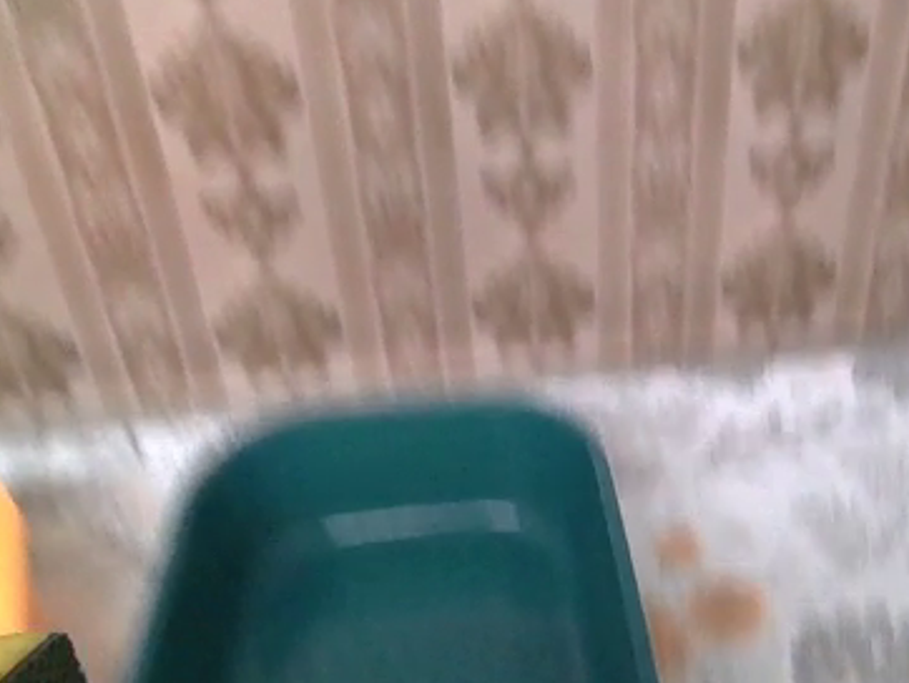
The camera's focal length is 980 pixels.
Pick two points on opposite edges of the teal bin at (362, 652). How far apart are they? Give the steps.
True size ≈ 16.3 cm
Opposite edges: (141, 652), (649, 652)
Size in the image = 649 - 141 = 508 px
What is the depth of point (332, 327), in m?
0.542
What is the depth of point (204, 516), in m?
0.376
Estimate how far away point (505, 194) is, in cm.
51.2
